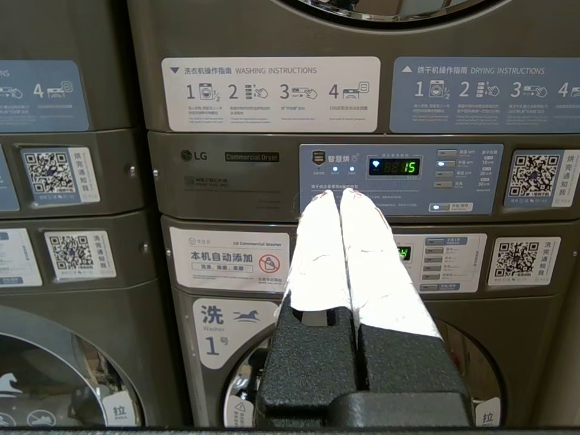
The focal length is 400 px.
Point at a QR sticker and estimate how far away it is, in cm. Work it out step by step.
Pixel: (534, 168)
Edges: (510, 174), (555, 176)
Span in pixels = √((555 - 510)² + (176 - 174)²) = 45 px
Real span ≈ 6.7 cm
Depth = focal length · real span / span in pixels = 400 · 6.7 / 45 = 59.6 cm
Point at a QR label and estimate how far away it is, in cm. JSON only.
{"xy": [523, 254], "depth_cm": 61.1}
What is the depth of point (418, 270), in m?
0.61
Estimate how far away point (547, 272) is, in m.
0.63
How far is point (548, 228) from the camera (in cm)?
59.6
